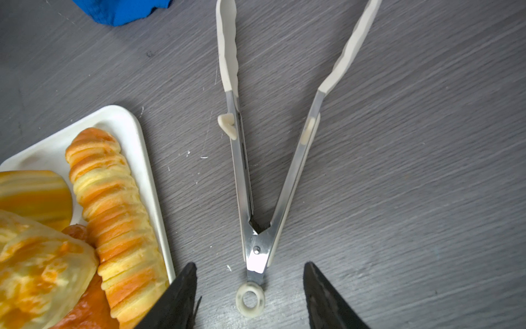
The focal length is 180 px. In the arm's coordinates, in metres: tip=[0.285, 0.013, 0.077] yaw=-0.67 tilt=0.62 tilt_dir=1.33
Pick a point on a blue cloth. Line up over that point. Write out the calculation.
Blue cloth: pixel (114, 13)
Going straight down, the gripper lands at: (267, 242)
Offset right in the picture ≈ -0.162 m
Offset up in the picture ≈ 0.215 m
Picture right, in the arm's axes = (cos(yaw), sin(yaw)) = (cos(-0.67), sin(-0.67)) = (0.784, -0.621)
Picture up, in the arm's axes = (-sin(yaw), cos(yaw)) = (0.621, 0.784)
Move = offset right × picture right + offset up × picture up = -0.162 × (0.784, -0.621) + 0.215 × (0.621, 0.784) = (0.007, 0.269) m
Target = tip + move = (0.285, 0.013) + (0.007, 0.269) = (0.292, 0.282) m
Length of the move = √(0.007² + 0.269²) = 0.269 m
Lined up before the move (within 0.02 m)? 0.269 ≥ 0.02, so no
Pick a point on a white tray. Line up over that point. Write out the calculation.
White tray: pixel (42, 156)
Going straight down, the gripper lands at: (267, 242)
Offset right in the picture ≈ -0.278 m
Offset up in the picture ≈ 0.076 m
Picture right, in the arm's axes = (cos(yaw), sin(yaw)) = (cos(-0.67), sin(-0.67)) = (0.784, -0.621)
Picture up, in the arm's axes = (-sin(yaw), cos(yaw)) = (0.621, 0.784)
Move = offset right × picture right + offset up × picture up = -0.278 × (0.784, -0.621) + 0.076 × (0.621, 0.784) = (-0.171, 0.232) m
Target = tip + move = (0.285, 0.013) + (-0.171, 0.232) = (0.114, 0.245) m
Length of the move = √((-0.171)² + 0.232²) = 0.288 m
Lined up before the move (within 0.02 m)? 0.288 ≥ 0.02, so no
